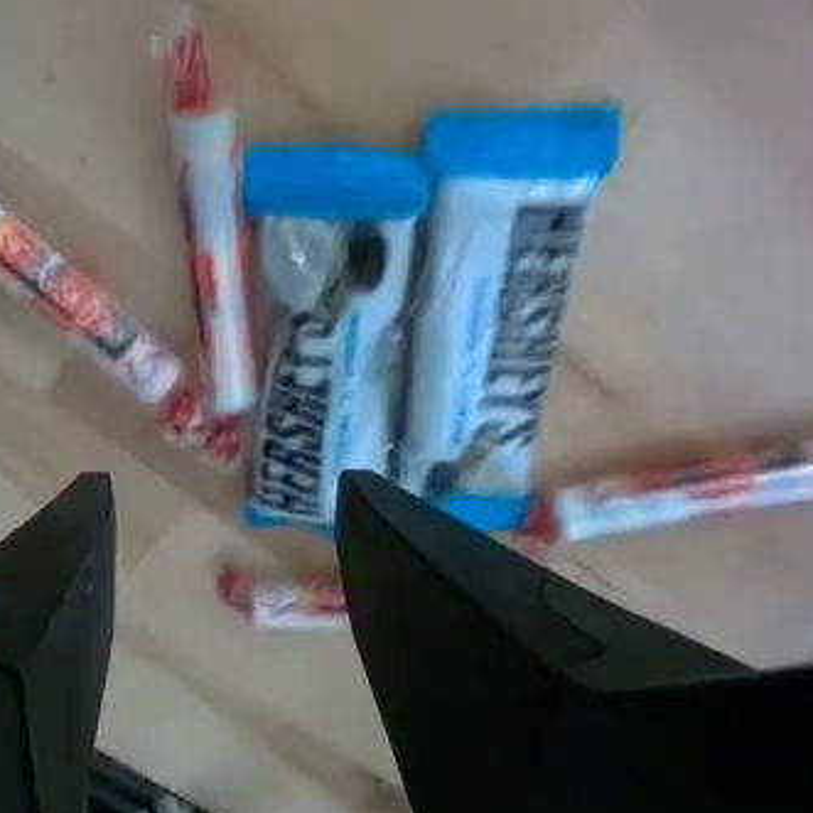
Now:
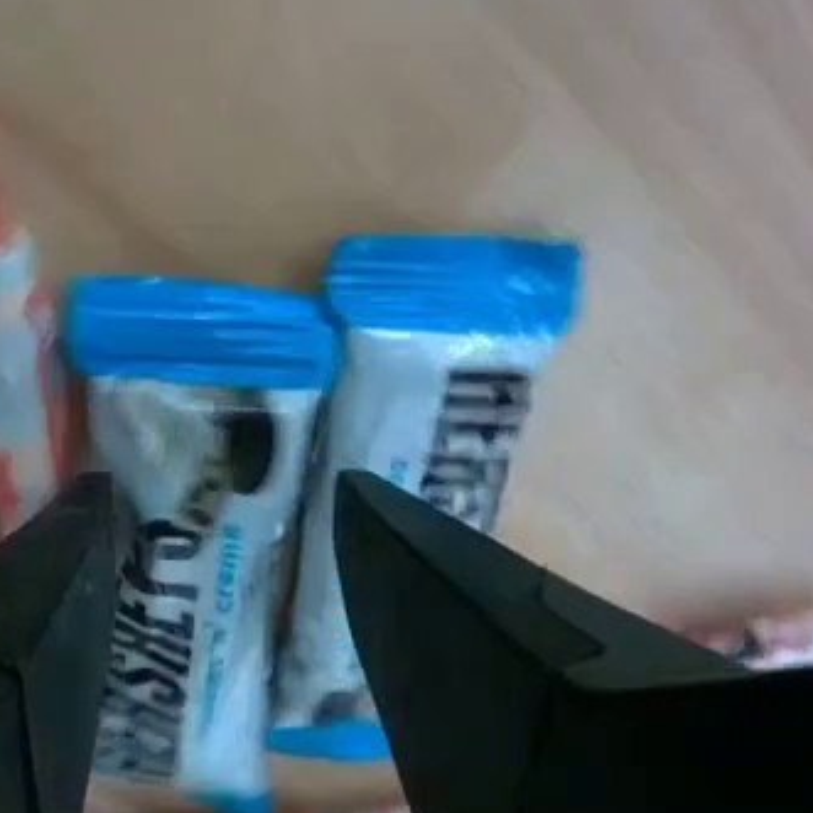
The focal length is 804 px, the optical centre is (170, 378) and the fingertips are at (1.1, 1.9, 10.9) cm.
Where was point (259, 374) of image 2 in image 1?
[375, 211]
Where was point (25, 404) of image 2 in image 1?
[225, 220]
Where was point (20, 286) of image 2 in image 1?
[227, 138]
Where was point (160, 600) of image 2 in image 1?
[306, 369]
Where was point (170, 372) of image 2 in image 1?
[312, 211]
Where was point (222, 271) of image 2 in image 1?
[359, 129]
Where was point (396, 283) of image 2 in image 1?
[476, 147]
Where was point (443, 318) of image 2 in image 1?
[513, 169]
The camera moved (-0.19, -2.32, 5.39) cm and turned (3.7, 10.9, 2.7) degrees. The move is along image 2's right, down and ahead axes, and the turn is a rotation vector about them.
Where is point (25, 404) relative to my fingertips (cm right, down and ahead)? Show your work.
Match in image 1: (225, 220)
Lens distortion: small
With the camera's turn undone = (225, 220) rotated by (-3.7, -10.9, -2.7) degrees = (65, 274)
Disparity in y = 274 − 404 = -130 px
Pixels from centre = 274 − 378 = -104 px
Depth = (focal length × move down − pixels from centre × move ahead) ÷ disparity = (804 × (-2.32) − (-104) × 5.39) ÷ (-130) = (-1865.28 − (-560.56)) ÷ (-130) = -1304.72 ÷ (-130) = 10.0 cm
Right of the camera = (x − centre x) × depth ÷ focal length = (25 − 170) × 10.0 ÷ 804 = -1.8 cm
Down from the camera = (y − centre y) × depth ÷ focal length = (404 − 378) × 10.0 ÷ 804 = 0.3 cm
From the fingertips = (right, down, depth) − fingertips = (-1.8, 0.3, 10.0) − (1.1, 1.9, 10.9) = (-2.9, -1.6, -0.9) cm
Would closing now pinch that exact spot? maybe
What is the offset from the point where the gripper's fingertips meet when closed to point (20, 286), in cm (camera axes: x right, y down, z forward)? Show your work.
Match in image 1: (227, 138)
Lens distortion: small
With the camera's turn undone = (227, 138) rotated by (-3.7, -10.9, -2.7) degrees = (64, 194)
Disparity in y = 194 − 286 = -92 px
Pixels from centre = 194 − 378 = -184 px
Depth = (focal length × move down − pixels from centre × move ahead) ÷ disparity = (804 × (-2.32) − (-184) × 5.39) ÷ (-92) = (-1865.28 − (-991.76)) ÷ (-92) = -873.52 ÷ (-92) = 9.5 cm
Right of the camera = (x − centre x) × depth ÷ focal length = (20 − 170) × 9.5 ÷ 804 = -1.8 cm
Down from the camera = (y − centre y) × depth ÷ focal length = (286 − 378) × 9.5 ÷ 804 = -1.1 cm
From the fingertips = (right, down, depth) − fingertips = (-1.8, -1.1, 9.5) − (1.1, 1.9, 10.9) = (-2.9, -3.0, -1.4) cm
Would closing now pinch that exact spot? no
